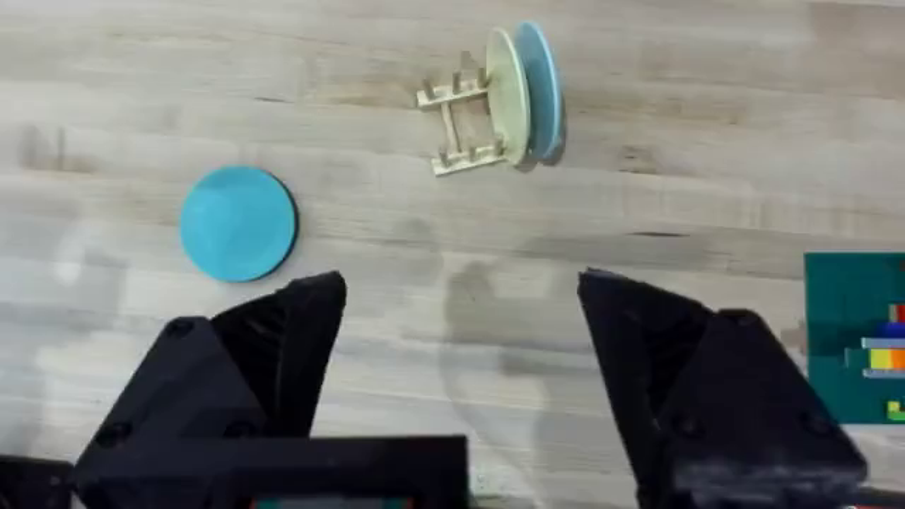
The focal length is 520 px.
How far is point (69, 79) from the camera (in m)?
0.531
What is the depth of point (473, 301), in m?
0.504
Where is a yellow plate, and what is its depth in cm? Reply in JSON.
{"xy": [506, 86], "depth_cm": 44.1}
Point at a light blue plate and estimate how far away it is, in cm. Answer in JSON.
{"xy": [236, 219], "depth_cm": 51.3}
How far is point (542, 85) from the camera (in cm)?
40.7
